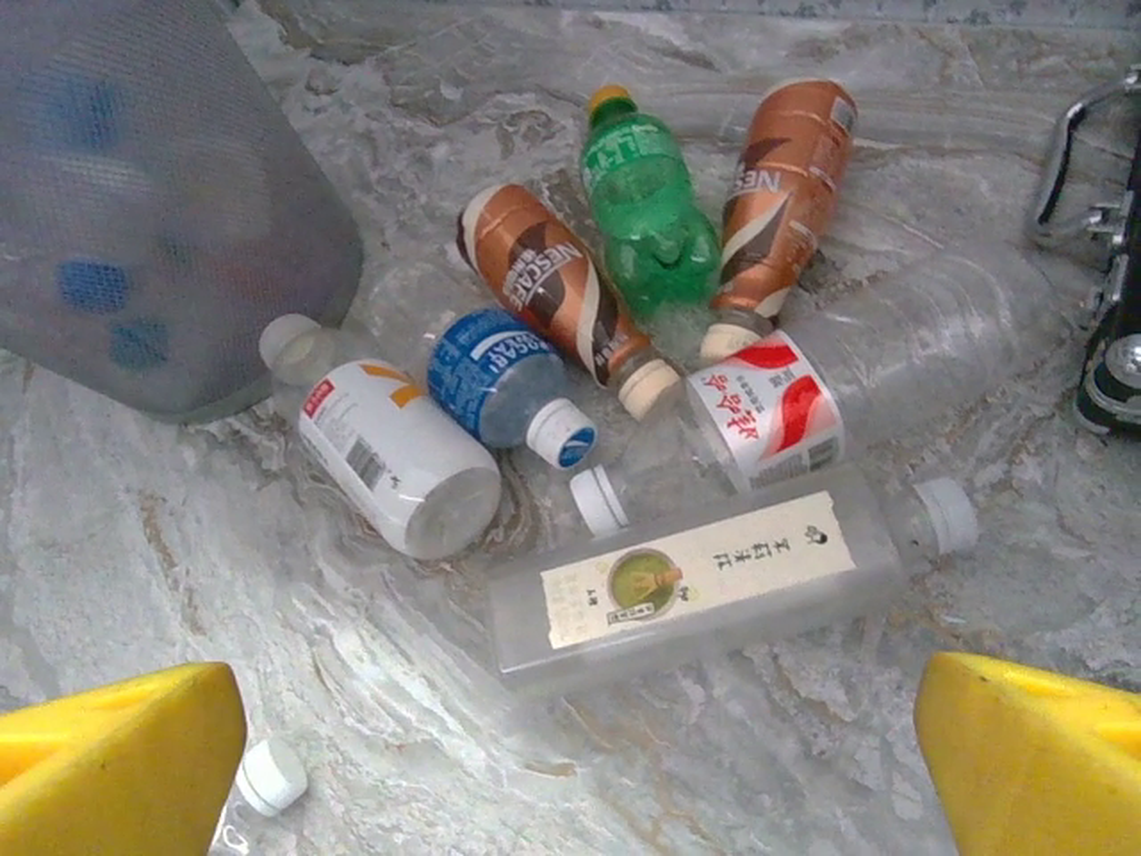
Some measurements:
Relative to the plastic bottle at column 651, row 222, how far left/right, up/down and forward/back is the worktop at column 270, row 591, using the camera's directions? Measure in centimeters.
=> 21.6 left, 20.3 down, 2.9 forward
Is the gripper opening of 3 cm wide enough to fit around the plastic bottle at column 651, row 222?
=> no
